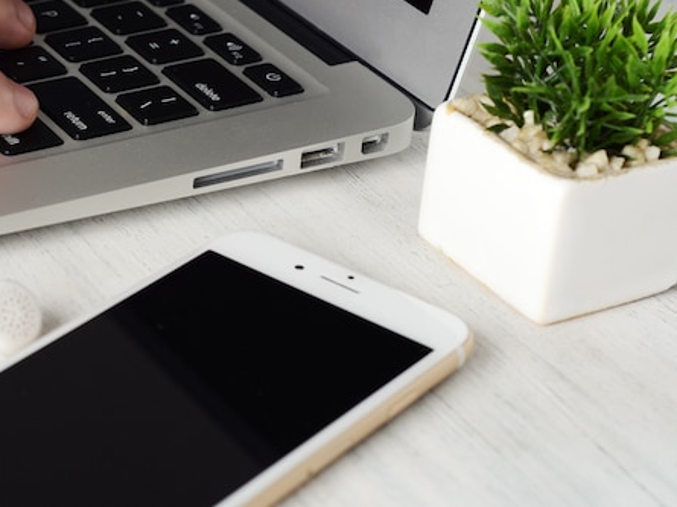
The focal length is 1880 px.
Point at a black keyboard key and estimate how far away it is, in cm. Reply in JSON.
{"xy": [78, 108], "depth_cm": 48.8}
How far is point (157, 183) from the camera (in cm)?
46.4
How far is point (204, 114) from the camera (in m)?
0.489
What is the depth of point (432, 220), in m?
0.463
